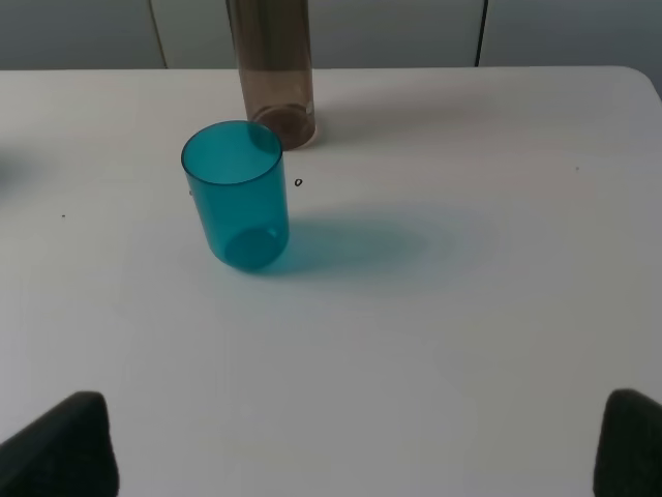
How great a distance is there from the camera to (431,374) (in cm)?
42.2

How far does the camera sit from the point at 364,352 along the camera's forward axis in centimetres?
43.4

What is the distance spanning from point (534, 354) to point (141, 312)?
0.914 feet

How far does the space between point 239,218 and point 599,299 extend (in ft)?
0.874

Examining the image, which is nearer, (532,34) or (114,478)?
(114,478)

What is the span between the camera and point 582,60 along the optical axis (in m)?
0.772

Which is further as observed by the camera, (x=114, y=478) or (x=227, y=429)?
(x=227, y=429)

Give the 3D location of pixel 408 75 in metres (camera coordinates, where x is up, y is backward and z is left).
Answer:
(0.183, -0.658, -0.078)

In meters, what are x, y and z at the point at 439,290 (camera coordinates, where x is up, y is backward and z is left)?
(-0.030, -0.469, -0.079)

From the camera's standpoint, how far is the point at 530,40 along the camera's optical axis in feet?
2.485

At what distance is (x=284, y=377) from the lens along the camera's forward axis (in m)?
0.421

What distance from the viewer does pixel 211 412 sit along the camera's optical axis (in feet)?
1.328

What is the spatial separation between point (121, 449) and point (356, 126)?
14.05 inches

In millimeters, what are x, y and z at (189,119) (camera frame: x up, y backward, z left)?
(127, -612, 139)

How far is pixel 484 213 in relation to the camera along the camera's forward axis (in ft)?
1.715

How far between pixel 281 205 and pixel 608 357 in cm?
25.0

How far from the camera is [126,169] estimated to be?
1.848 ft

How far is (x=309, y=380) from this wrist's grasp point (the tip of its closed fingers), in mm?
305

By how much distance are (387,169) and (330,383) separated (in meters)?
0.222

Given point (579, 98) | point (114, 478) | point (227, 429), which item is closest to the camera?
point (114, 478)

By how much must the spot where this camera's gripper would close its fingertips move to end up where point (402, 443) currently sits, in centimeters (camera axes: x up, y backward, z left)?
(-8.9, -26.9, -4.0)

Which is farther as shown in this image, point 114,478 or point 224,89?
point 224,89

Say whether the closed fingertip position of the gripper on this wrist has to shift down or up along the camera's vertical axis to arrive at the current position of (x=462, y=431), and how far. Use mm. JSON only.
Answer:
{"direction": "down", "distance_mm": 83}

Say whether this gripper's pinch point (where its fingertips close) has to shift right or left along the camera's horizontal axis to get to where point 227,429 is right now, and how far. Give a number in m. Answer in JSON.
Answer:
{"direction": "left", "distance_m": 0.069}

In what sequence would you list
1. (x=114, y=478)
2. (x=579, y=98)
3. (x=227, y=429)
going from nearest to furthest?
(x=114, y=478), (x=227, y=429), (x=579, y=98)

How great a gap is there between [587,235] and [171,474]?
0.355m

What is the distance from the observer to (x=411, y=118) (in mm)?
610
